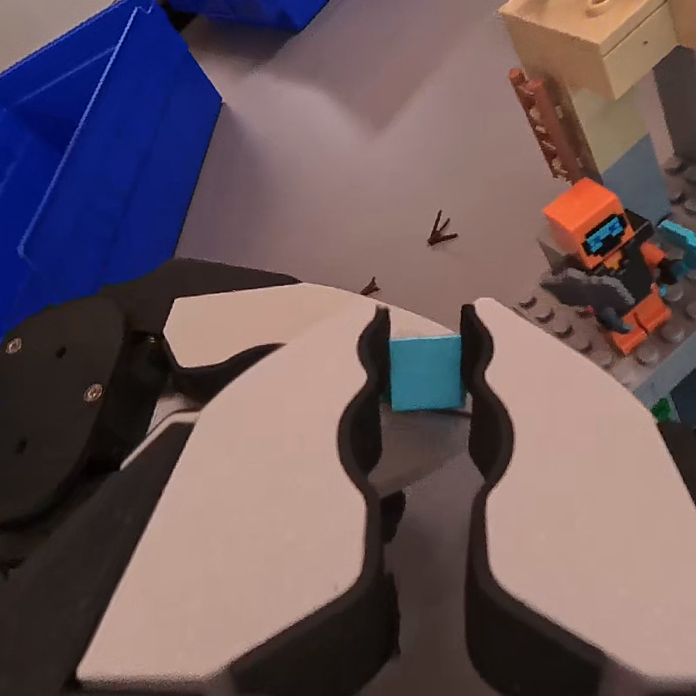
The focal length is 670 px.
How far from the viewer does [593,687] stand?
0.06m

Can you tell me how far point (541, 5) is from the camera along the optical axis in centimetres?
13.2

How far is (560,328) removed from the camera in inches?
6.74

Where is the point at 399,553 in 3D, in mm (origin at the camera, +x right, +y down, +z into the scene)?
(25, 85, 277)

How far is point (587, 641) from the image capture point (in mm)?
63

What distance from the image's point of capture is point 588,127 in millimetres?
146

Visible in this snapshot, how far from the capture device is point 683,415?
0.706ft

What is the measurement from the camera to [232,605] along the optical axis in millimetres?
71

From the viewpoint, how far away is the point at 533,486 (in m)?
0.08

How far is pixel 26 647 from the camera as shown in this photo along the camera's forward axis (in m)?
0.07
